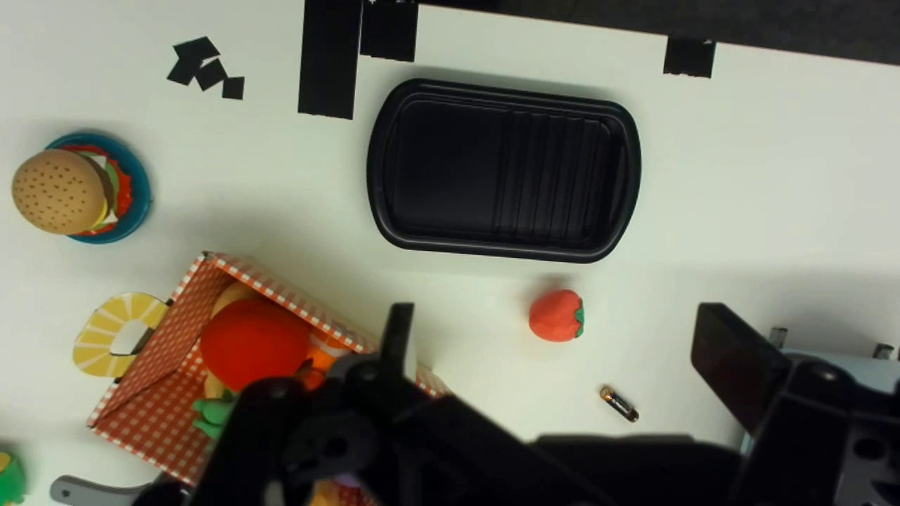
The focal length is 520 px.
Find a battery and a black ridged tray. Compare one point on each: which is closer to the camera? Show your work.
Battery: at (619, 403), depth ≈ 56.8 cm
Black ridged tray: at (450, 172), depth ≈ 49.0 cm
Compare the depths: 49.0 < 56.8
Closer: black ridged tray
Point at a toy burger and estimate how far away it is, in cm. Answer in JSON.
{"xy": [67, 190], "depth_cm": 42.2}
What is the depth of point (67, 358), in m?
0.512
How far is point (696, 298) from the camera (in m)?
0.550
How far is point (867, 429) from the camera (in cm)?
10.9
